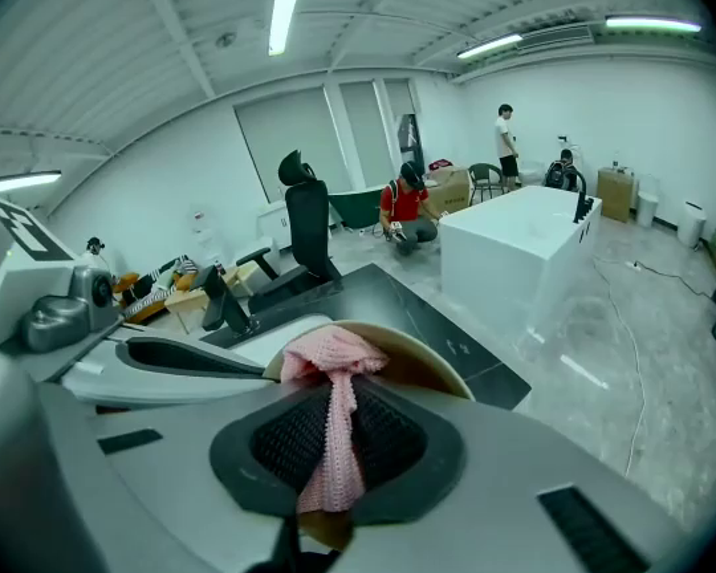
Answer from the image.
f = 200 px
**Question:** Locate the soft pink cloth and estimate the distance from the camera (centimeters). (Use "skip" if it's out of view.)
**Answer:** (333, 362), 11 cm

